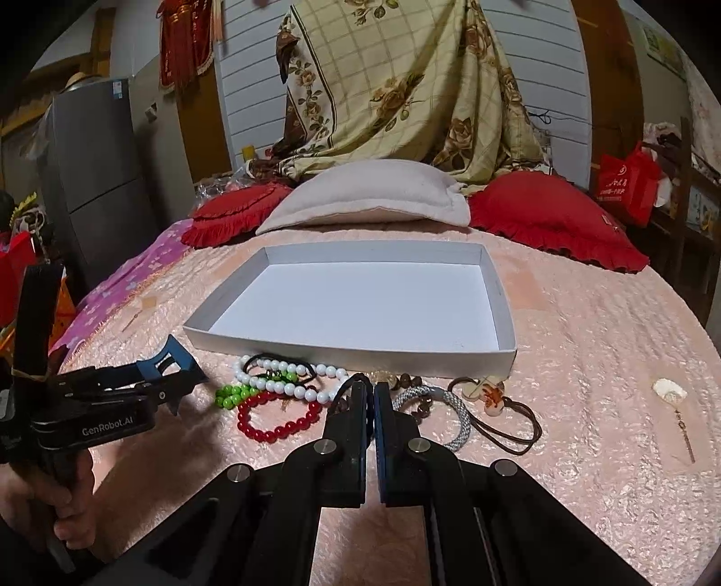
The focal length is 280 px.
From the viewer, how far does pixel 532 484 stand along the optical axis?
0.181 feet

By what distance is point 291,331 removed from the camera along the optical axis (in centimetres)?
28.9

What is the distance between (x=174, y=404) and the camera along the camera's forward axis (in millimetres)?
181

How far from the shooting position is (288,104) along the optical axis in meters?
0.831

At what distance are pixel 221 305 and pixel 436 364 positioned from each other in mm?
280

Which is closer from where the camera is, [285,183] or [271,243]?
[271,243]

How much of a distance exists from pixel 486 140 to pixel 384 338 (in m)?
0.933

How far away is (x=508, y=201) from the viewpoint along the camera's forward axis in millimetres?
445

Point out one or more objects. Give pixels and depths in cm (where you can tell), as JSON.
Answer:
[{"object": "white bead necklace", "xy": [289, 387]}, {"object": "beige pillow", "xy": [370, 193], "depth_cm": 46.4}, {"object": "brown cord pendant", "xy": [490, 397]}, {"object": "small earring card", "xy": [671, 392]}, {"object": "grey woven bangle", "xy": [445, 410]}]

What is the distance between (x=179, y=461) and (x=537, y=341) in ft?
1.117

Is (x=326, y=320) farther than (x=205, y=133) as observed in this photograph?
No

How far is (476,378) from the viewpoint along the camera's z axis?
0.210 metres

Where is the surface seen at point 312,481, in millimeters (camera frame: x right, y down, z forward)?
(-13, 41, 62)

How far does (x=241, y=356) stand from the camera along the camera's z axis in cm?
26.5

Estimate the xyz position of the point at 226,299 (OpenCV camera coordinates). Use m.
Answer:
(-0.184, -0.027, 0.344)

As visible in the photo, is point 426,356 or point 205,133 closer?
point 426,356

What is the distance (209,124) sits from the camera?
1.042m

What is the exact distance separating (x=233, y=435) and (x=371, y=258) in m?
0.292
